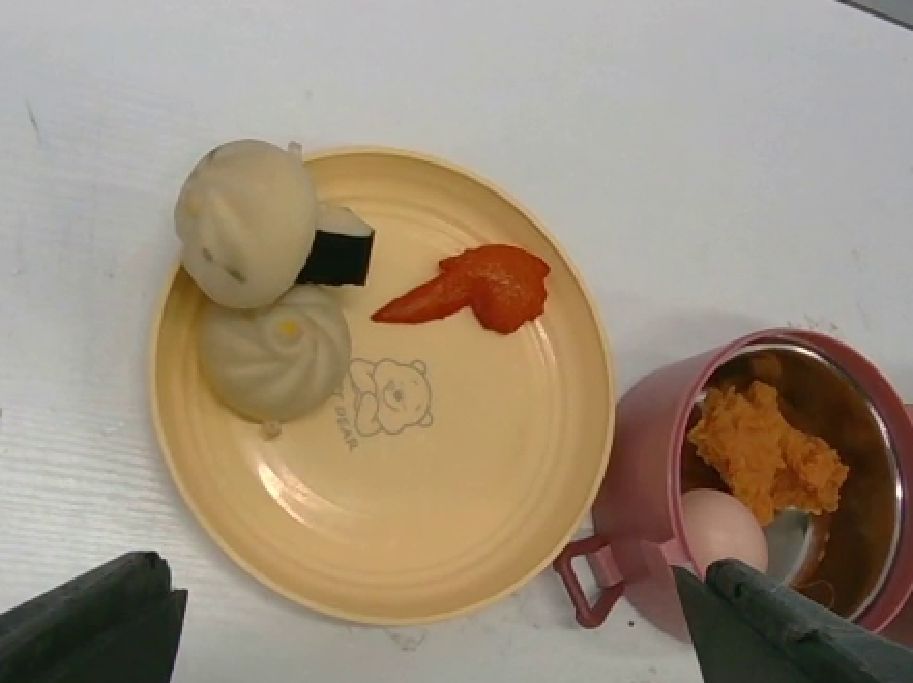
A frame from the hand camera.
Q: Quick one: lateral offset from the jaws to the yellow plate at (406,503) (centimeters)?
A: 2.2 centimeters left.
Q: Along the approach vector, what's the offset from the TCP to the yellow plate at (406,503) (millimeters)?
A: 154 millimeters.
